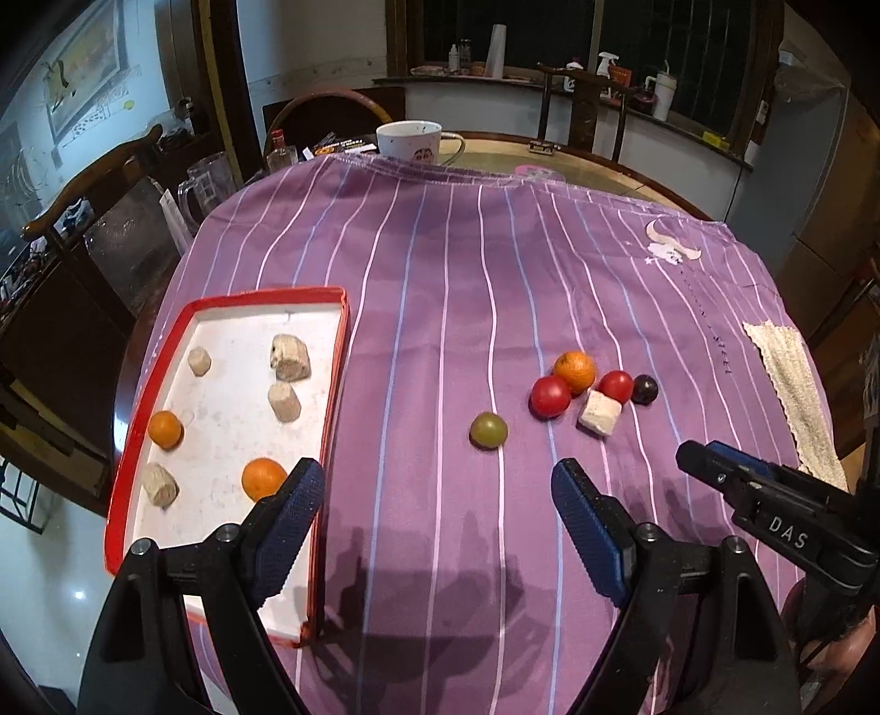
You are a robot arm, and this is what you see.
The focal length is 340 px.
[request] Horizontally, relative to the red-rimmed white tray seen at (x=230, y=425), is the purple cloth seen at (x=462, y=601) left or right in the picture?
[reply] right
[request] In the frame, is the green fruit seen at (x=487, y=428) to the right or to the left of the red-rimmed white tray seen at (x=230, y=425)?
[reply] right
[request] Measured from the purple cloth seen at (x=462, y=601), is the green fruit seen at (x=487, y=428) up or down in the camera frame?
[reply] up
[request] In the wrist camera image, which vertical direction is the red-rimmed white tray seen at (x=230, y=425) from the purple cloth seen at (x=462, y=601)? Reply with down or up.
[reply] up
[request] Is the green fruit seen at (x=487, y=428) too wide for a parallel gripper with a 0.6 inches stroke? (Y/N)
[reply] Y
